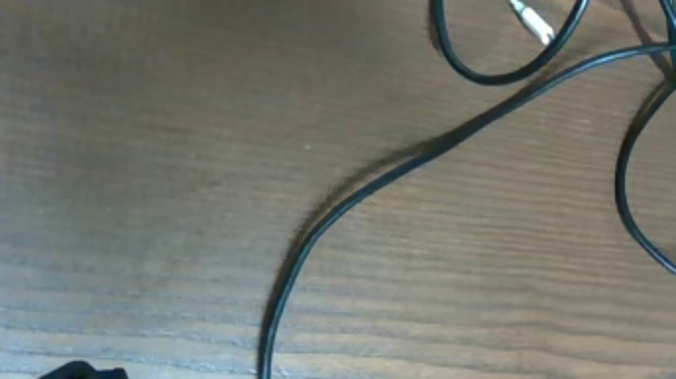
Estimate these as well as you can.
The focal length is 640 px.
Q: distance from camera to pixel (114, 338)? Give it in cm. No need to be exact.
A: 24
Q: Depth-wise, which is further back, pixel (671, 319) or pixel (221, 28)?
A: pixel (671, 319)
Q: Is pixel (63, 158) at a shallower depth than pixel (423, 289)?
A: Yep
